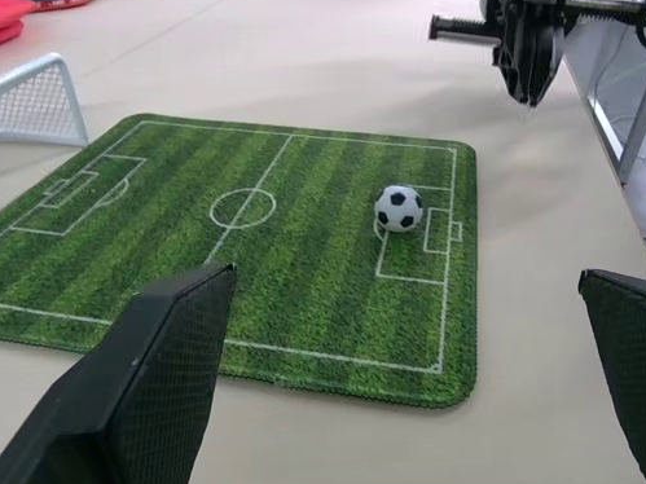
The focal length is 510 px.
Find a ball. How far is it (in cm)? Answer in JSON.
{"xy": [399, 209], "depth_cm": 23.7}
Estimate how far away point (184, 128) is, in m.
0.336
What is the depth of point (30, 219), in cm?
25.0
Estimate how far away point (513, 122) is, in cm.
35.7
